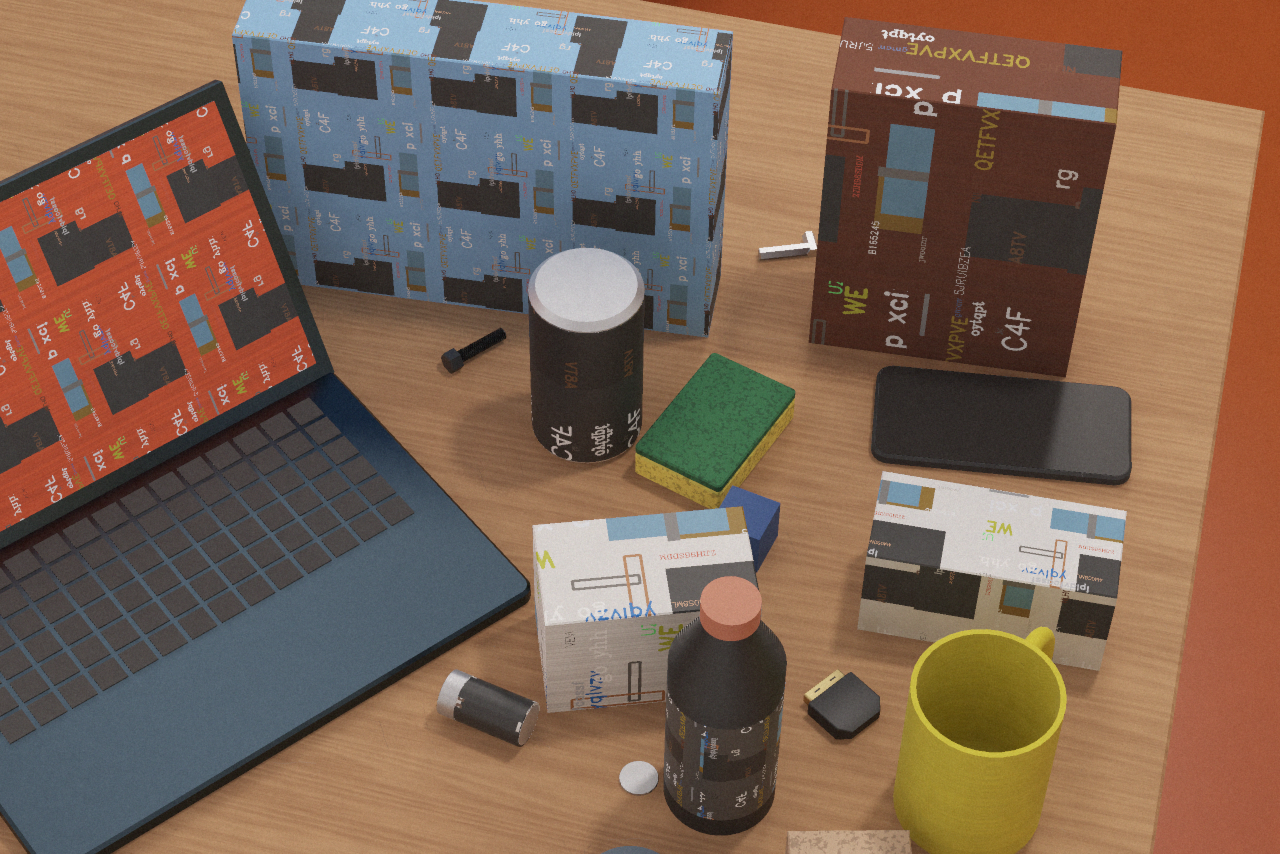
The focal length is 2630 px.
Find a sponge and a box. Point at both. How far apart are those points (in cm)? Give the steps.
Sponge: at (714, 431), depth ≈ 154.1 cm
Box: at (626, 599), depth ≈ 139.0 cm
Offset across the image ≈ 10.2 cm
Depth offset = 154.1 − 139.0 = 15.1 cm
Total distance = √(offset across the image² + depth offset²) = √(10.2² + 15.1²) = 18.2 cm
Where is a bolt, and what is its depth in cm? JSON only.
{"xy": [471, 350], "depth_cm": 160.3}
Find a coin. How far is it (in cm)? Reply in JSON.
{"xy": [638, 778], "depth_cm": 141.1}
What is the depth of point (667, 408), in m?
1.553
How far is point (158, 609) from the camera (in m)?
1.467
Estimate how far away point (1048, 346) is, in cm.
158.8
